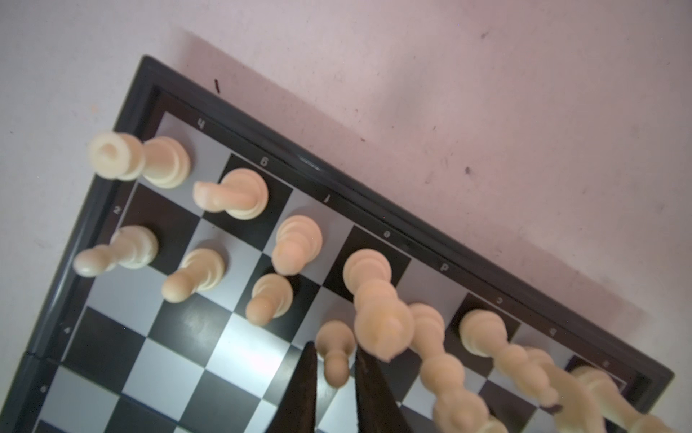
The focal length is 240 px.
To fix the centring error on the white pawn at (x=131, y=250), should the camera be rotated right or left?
Left.
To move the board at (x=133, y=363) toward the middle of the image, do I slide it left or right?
Right.
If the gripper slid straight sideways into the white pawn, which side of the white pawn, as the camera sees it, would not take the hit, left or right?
Left.
